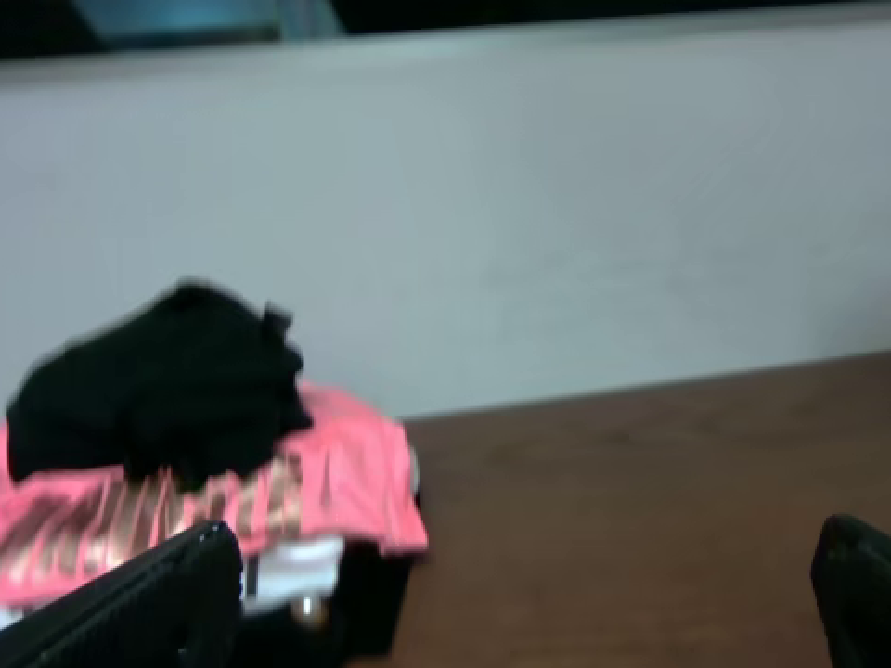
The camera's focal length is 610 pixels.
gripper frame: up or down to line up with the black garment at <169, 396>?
down
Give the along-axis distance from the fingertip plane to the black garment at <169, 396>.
20.7 cm
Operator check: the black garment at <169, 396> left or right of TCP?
left
